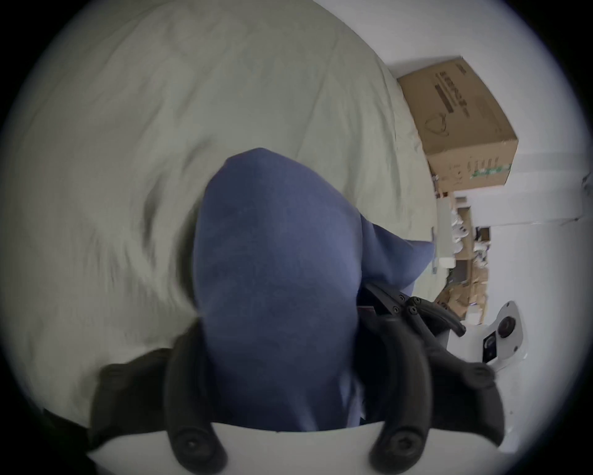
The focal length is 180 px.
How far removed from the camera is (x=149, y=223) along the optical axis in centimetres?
6.7

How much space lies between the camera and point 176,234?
7.6 centimetres

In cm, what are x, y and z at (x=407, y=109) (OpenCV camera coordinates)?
(47.8, -56.0, 52.4)

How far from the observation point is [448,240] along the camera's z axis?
1.785ft

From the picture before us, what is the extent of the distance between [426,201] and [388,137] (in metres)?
0.299

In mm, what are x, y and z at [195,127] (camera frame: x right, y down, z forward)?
(-59, -65, 78)

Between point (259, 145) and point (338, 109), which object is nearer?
point (259, 145)

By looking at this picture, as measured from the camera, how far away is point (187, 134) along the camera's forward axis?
7.6 centimetres

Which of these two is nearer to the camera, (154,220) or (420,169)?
(154,220)

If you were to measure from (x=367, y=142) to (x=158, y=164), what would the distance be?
227mm

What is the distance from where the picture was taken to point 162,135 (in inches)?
2.63

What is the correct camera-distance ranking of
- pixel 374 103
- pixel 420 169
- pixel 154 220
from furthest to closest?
pixel 420 169, pixel 374 103, pixel 154 220

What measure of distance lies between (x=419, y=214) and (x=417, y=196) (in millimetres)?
41

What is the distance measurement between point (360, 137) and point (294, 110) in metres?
0.105

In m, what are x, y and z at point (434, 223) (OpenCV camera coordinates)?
(0.511, -0.054, 0.520)

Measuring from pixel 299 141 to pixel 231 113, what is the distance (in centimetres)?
5.7

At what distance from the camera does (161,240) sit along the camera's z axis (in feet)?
0.232

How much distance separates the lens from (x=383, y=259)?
0.358 feet

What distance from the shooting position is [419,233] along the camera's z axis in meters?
0.341

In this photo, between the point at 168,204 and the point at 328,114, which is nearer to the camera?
the point at 168,204

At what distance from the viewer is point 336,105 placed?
0.163 m

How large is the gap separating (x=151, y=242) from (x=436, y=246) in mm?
756

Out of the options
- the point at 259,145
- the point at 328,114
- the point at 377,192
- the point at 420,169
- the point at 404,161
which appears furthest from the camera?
the point at 420,169
